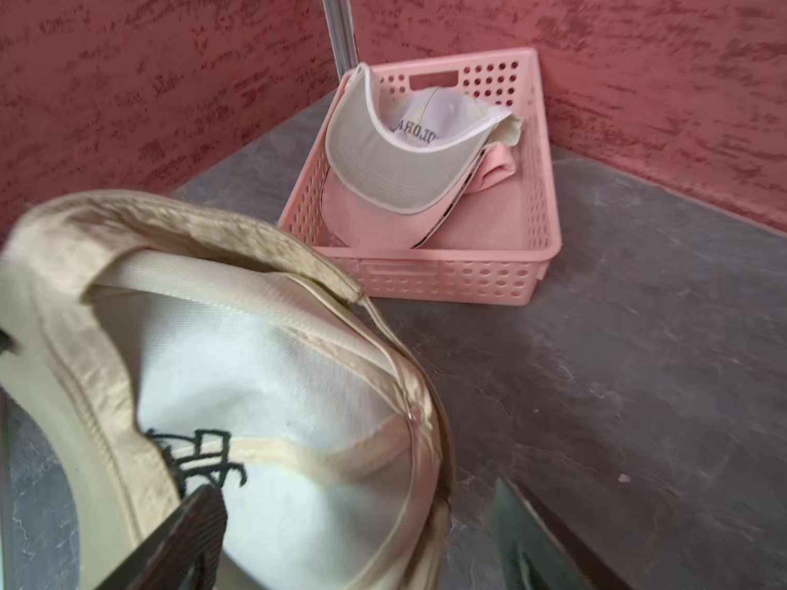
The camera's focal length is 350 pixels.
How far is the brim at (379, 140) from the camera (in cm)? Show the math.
Physical size ≈ 17.1 cm
Opposite edges: (330, 119), (460, 176)
Size in the image = √((460 − 330)² + (176 − 119)²) = 142 px
Distance = focal length × physical size / size in the image = 350 × 17.1 / 142 = 42.1 cm
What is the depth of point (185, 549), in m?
0.076
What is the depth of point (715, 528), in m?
0.225
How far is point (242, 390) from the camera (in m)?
0.136
